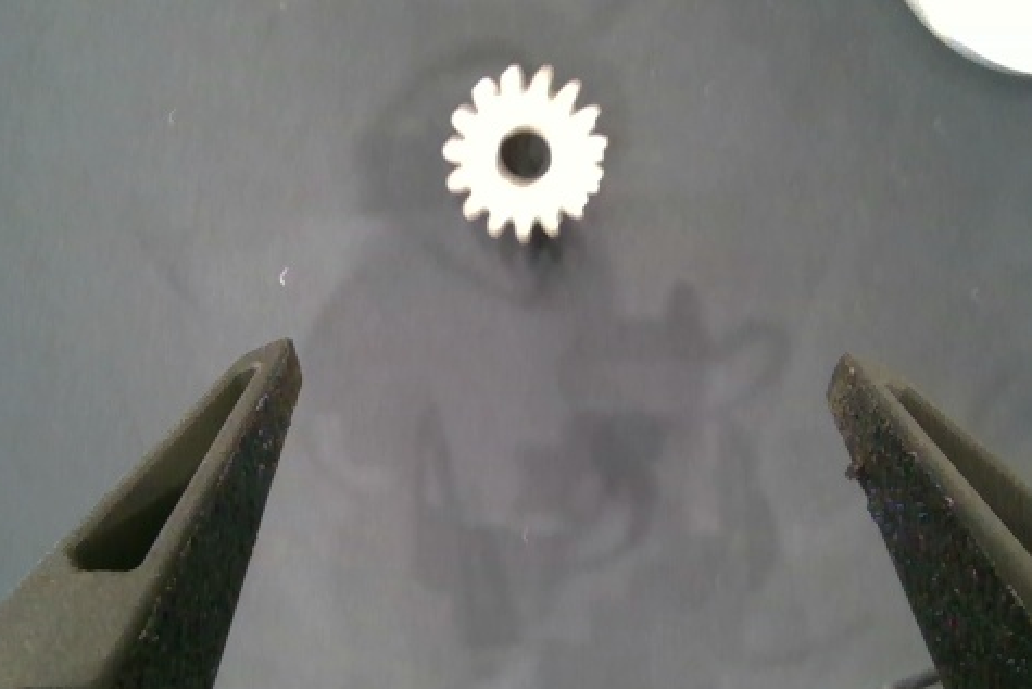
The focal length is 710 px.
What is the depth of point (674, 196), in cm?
21.8
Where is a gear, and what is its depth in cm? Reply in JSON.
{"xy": [522, 153], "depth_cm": 19.7}
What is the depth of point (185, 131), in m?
0.20
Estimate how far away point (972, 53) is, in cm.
20.4
